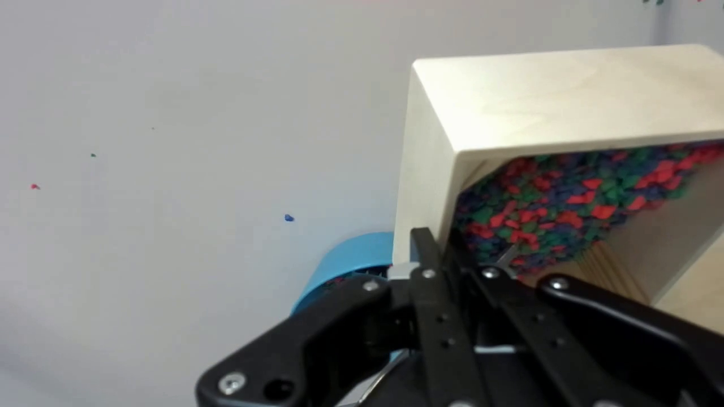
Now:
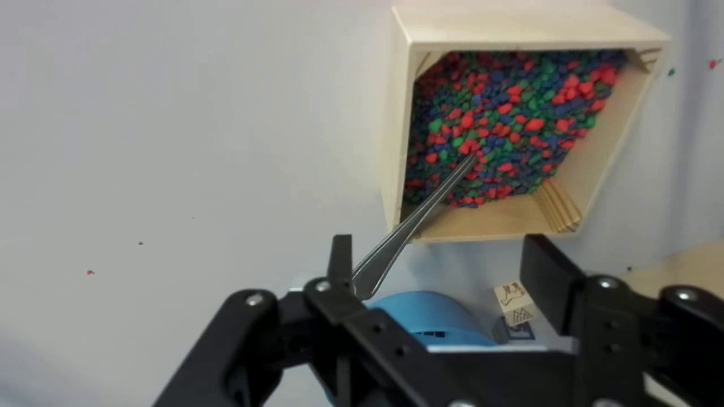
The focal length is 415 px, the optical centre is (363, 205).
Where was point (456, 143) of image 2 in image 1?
moved
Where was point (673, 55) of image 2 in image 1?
out of view
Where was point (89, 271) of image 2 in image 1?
[34, 186]
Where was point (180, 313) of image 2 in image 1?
[136, 243]
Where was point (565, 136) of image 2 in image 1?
moved
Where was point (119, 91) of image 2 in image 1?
out of view
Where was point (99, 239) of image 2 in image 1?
[46, 147]
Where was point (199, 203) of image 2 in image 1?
[160, 112]
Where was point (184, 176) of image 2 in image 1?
[144, 76]
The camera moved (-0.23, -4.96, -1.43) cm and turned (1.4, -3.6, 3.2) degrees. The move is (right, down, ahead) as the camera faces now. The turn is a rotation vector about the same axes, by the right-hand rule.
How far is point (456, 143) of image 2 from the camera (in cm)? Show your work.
Match in image 1: it moved, so can't triangulate
Estimated depth ≈ 26.3 cm
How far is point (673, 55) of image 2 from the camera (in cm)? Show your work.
Match in image 1: out of view, so can't triangulate
Estimated depth ≈ 26.2 cm
